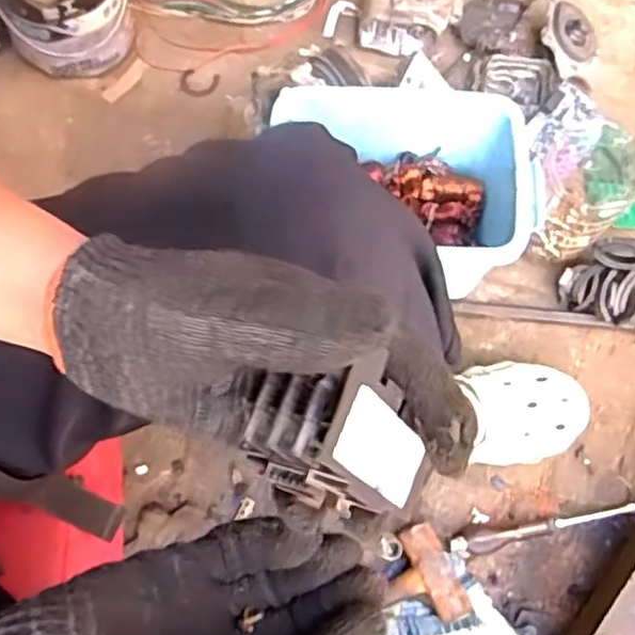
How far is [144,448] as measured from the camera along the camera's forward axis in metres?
0.782

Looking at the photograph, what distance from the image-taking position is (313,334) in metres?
0.206

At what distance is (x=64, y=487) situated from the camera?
1.788ft

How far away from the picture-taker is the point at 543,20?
0.969m

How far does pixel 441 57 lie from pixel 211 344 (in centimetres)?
88.4

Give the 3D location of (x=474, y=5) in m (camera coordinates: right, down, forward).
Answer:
(0.214, -0.428, 1.023)

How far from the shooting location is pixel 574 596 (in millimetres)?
729

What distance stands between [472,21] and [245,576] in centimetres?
91.2

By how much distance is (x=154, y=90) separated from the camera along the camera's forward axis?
99.5 cm

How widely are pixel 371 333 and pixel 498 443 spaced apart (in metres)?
0.567

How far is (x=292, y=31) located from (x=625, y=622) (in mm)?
846

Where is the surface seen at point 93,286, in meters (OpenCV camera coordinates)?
(-0.078, -0.010, 0.240)

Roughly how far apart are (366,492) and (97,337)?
4.17 inches

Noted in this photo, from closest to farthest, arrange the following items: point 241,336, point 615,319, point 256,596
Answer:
point 241,336, point 256,596, point 615,319

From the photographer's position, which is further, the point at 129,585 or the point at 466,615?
the point at 466,615

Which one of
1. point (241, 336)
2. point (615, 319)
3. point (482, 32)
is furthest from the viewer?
point (482, 32)

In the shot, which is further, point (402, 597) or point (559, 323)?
point (559, 323)

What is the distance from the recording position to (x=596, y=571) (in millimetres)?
738

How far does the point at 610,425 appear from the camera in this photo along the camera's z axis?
80.2 centimetres

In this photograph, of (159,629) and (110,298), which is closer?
(110,298)

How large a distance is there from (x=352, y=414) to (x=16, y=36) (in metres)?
0.870

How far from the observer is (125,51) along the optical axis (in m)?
0.983

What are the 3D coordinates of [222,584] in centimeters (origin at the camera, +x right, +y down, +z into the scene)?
(-4.0, 11.3, 28.5)
